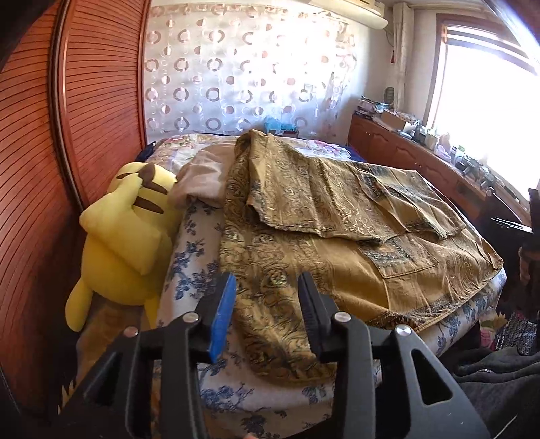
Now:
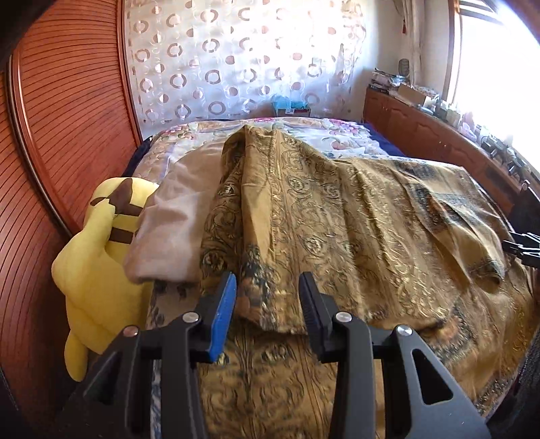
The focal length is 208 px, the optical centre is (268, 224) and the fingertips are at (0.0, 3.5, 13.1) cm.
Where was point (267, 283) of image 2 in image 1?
[263, 200]
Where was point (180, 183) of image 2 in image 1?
[208, 158]
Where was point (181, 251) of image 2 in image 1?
[214, 184]
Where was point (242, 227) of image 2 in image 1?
[249, 176]
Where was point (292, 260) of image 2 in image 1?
[276, 195]
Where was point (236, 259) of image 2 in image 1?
[245, 190]
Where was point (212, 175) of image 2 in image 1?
[228, 156]
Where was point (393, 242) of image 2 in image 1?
[342, 200]
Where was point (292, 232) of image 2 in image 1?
[277, 183]
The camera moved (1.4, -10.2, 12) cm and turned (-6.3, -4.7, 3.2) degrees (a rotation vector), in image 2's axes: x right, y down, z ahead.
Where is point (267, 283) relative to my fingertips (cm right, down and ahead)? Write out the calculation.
In image 1: (263, 200)
Lens distortion: small
With the camera's turn undone = (263, 200) rotated by (6.3, 4.7, -3.2) degrees = (278, 176)
Parallax in y = 176 − 283 = -107 px
Pixels from centre = 176 − 224 = -48 px
Depth = (focal length × move down − pixels from centre × move ahead) ÷ parallax = (208 × (-10.2) − (-48) × 12) ÷ (-107) = (-2121.6 − (-576)) ÷ (-107) = -1545.6 ÷ (-107) = 14.4 cm
Right of the camera = (x − centre x) × depth ÷ focal length = (267 − 268) × 14.4 ÷ 208 = -0.1 cm
Down from the camera = (y − centre y) × depth ÷ focal length = (283 − 224) × 14.4 ÷ 208 = 4.1 cm
Offset = (right, down, depth) − fingertips = (-0.1, 4.1, 14.4) − (0.0, 3.5, 13.1) = (-0.1, 0.6, 1.3) cm
Would closing now pinch that exact spot? maybe
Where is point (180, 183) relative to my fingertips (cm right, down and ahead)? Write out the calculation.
In image 1: (208, 158)
Lens distortion: too large to triangulate
Depth ≈ 21.7 cm
Right of the camera ≈ -9.9 cm
Down from the camera ≈ -4.7 cm
Offset = (right, down, depth) − fingertips = (-9.9, -4.7, 21.7) − (0.0, 3.5, 13.1) = (-9.9, -8.2, 8.6) cm
Would closing now pinch that exact spot? no
